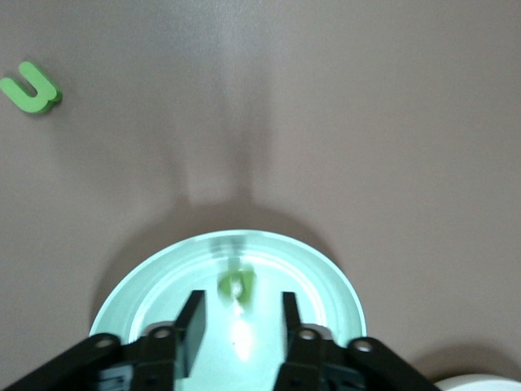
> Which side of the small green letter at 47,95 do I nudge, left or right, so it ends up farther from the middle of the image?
right
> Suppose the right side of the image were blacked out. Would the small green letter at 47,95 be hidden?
no
